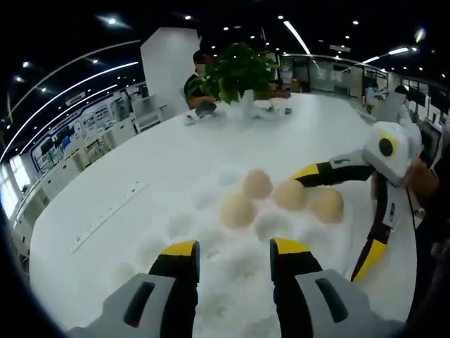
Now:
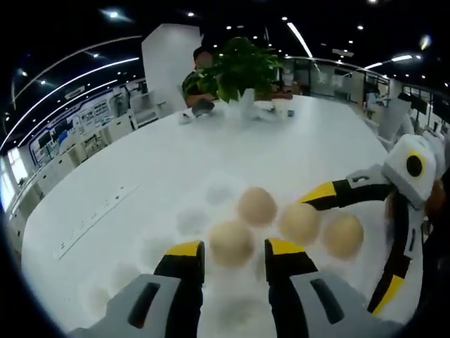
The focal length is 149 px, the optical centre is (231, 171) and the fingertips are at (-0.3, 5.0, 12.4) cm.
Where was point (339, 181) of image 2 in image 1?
[323, 163]
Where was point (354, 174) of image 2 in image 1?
[336, 158]
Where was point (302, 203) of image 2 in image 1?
[293, 180]
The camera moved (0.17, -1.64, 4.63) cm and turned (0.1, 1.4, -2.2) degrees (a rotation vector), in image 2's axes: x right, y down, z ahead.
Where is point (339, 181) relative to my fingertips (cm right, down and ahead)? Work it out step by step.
Match in image 1: (323, 163)
Lens distortion: too large to triangulate
Estimated depth ≈ 13.9 cm
Right of the camera ≈ 12.6 cm
Down from the camera ≈ 1.1 cm
From the fingertips = (right, down, depth) - fingertips = (12.6, 1.1, 13.9) - (-0.3, 5.0, 12.4) = (12.9, -3.9, 1.5) cm
Between the fingers? no
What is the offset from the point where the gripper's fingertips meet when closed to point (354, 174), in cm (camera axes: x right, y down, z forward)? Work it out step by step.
Match in image 1: (336, 158)
Lens distortion: too large to triangulate
Estimated depth ≈ 13.7 cm
Right of the camera ≈ 15.1 cm
Down from the camera ≈ 0.4 cm
From the fingertips = (right, down, depth) - fingertips = (15.1, 0.4, 13.7) - (-0.3, 5.0, 12.4) = (15.4, -4.6, 1.3) cm
Between the fingers? no
